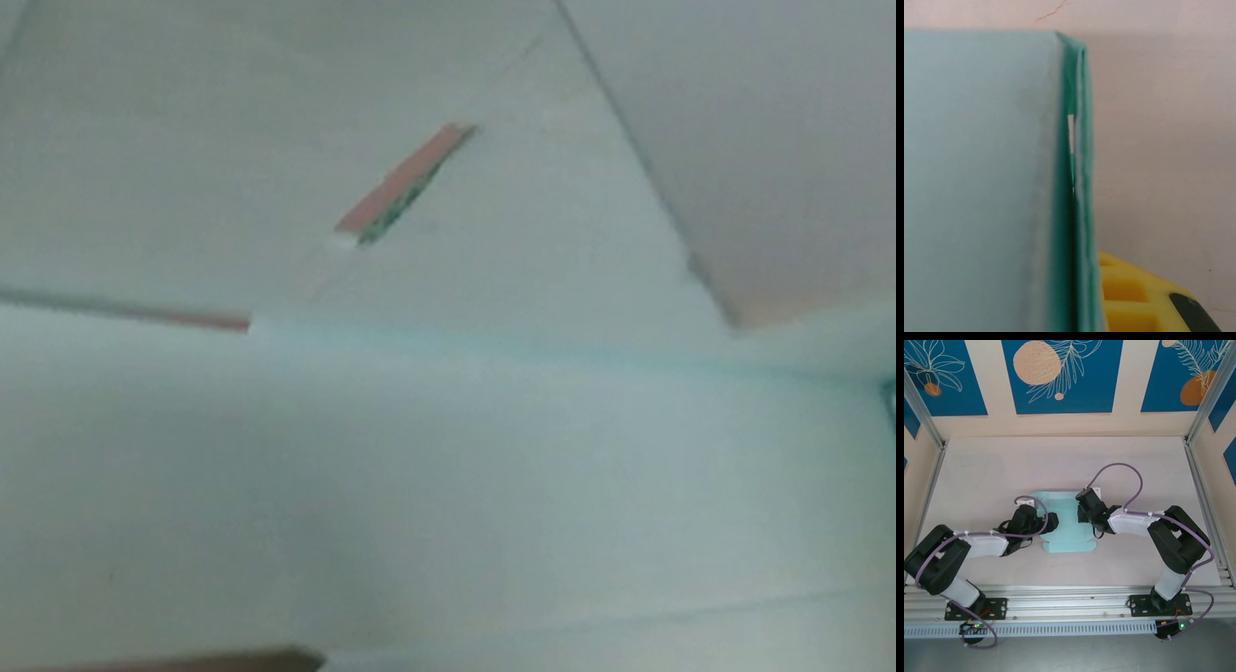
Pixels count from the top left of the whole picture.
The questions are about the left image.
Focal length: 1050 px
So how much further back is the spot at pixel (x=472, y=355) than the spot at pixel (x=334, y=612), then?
0.030m.
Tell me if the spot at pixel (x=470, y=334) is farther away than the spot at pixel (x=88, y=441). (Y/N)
Y
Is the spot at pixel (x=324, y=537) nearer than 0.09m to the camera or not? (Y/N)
N
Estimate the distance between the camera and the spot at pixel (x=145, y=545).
It's 0.116m away.
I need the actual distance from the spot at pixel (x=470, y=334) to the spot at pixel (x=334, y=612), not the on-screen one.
approx 0.048m
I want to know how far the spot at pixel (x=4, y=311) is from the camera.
Around 0.115m.
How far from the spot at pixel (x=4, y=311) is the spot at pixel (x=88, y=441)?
Estimated: 0.018m.
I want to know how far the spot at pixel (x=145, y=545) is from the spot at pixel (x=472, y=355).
~0.060m
